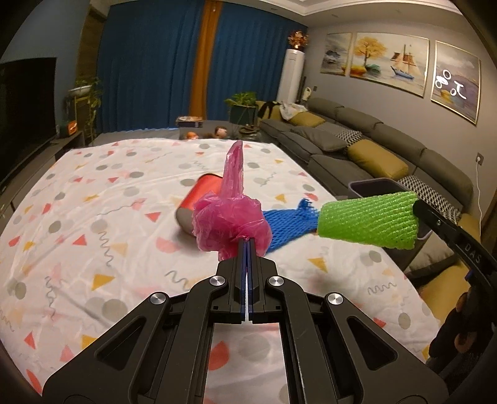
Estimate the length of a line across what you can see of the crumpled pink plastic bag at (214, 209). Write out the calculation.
Actual size: about 4.3 cm
Edges: (192, 217), (251, 198)
Apparent size = sqrt((251 - 192)^2 + (217 - 198)^2) = 62 px
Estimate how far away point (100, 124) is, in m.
2.31
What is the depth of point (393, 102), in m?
1.48
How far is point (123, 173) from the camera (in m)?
0.36
